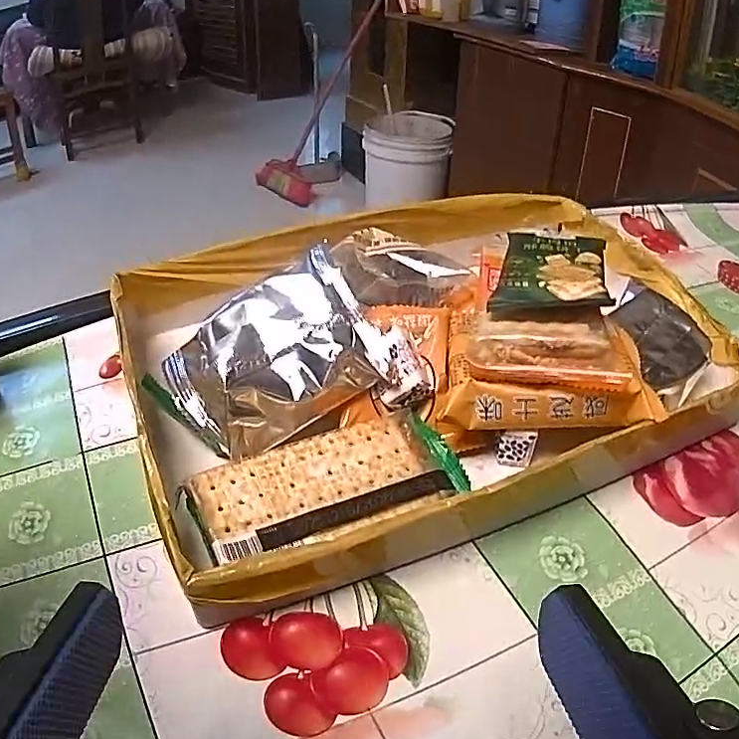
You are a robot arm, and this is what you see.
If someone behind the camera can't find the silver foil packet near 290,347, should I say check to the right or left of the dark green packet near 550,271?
Left
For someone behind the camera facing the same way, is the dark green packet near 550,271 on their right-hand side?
Yes
